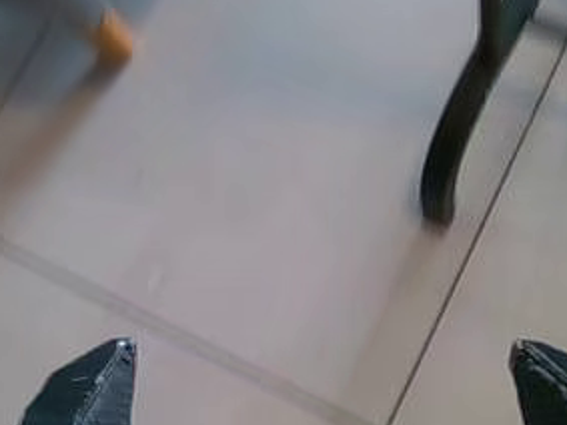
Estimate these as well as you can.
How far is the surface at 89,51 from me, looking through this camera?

932 mm or so.

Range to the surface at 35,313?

Looks like 831 mm.

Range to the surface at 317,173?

Roughly 804 mm from the viewpoint.

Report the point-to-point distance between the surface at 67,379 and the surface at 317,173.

Estimated: 714 mm.

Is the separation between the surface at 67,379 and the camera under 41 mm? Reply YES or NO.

NO

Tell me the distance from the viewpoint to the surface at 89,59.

928 mm or so.

